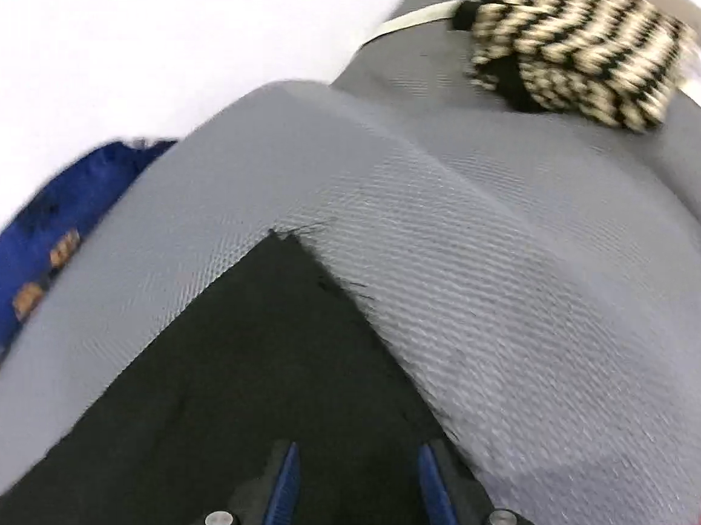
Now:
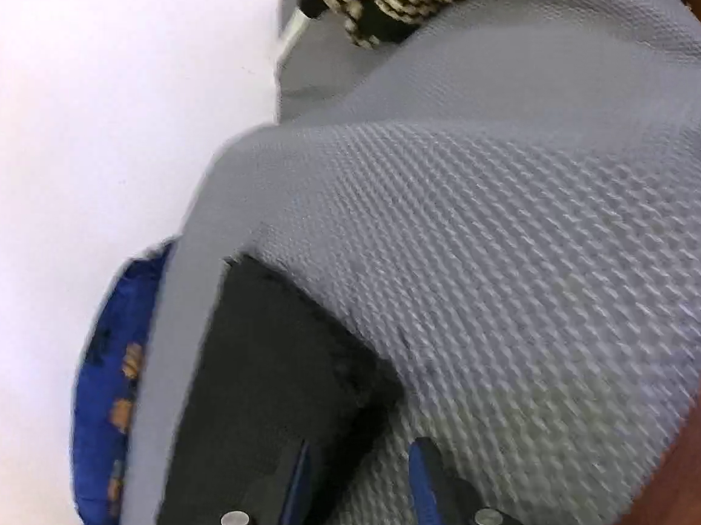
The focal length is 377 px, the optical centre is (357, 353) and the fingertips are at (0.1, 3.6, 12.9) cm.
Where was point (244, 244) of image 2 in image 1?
[289, 218]
